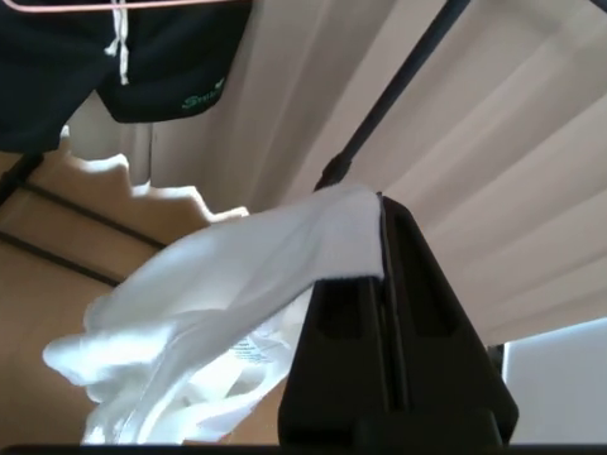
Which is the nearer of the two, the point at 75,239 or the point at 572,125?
the point at 572,125

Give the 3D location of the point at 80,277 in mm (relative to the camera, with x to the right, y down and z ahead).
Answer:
(-630, 142, 1218)

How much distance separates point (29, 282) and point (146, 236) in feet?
1.044

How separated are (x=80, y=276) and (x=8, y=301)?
0.171 m

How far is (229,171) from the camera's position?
3.965 ft

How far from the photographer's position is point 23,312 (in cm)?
113.5

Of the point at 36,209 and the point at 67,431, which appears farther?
the point at 36,209

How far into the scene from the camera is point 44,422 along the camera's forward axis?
3.429ft

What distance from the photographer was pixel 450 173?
0.951 m

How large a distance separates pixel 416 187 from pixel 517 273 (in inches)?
17.14

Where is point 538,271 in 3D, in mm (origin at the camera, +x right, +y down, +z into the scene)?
(671, 125, 1110)

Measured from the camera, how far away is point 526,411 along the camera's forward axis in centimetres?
127.2

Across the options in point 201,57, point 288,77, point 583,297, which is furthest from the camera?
point 583,297

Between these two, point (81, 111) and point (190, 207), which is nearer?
point (81, 111)

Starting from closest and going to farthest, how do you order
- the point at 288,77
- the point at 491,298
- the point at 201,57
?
1. the point at 201,57
2. the point at 288,77
3. the point at 491,298

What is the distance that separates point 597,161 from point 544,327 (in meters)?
0.768

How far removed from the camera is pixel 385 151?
97.4cm

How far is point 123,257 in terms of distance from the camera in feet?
4.225

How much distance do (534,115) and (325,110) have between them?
16.86 inches

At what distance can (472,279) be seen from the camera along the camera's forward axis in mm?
1271

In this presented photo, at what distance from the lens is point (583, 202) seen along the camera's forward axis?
2.844ft

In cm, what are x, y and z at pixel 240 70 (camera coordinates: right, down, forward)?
(-13.3, -34.0, 90.0)

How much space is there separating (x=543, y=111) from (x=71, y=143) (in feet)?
4.128
